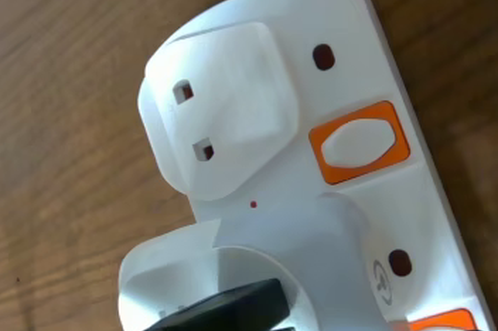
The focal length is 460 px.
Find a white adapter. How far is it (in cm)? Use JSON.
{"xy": [283, 129], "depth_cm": 11.8}
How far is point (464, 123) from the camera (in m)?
0.122
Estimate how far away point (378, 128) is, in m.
0.113
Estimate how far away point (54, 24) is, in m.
0.193
